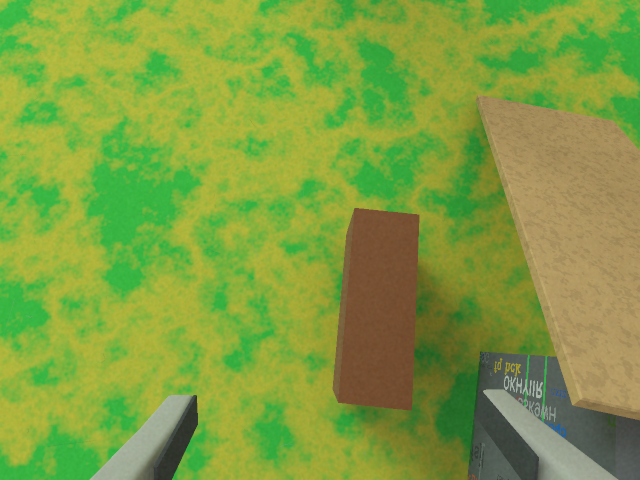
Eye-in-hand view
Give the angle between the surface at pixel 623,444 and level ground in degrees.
0

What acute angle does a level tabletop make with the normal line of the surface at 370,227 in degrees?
90

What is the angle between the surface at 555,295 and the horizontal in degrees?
32

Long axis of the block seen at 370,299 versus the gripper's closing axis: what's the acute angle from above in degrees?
83

